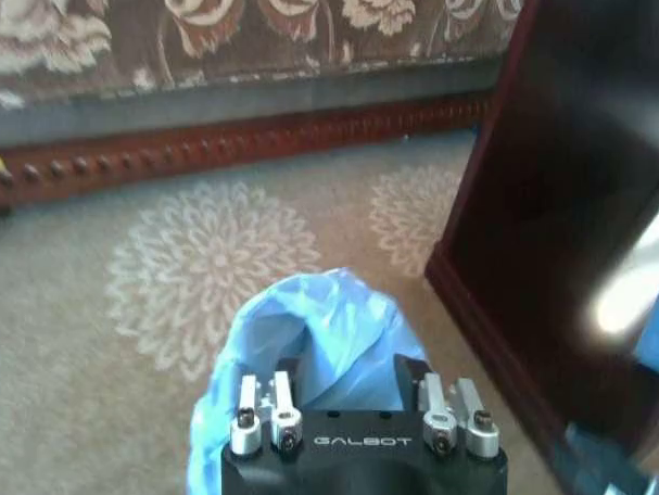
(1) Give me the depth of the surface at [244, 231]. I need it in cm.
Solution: 85.4
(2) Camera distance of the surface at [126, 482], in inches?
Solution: 20.5
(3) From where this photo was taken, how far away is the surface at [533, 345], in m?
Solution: 0.630
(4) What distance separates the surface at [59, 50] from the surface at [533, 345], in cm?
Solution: 86.2
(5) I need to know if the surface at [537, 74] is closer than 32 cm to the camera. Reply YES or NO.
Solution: NO
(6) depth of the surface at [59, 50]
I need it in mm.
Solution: 542
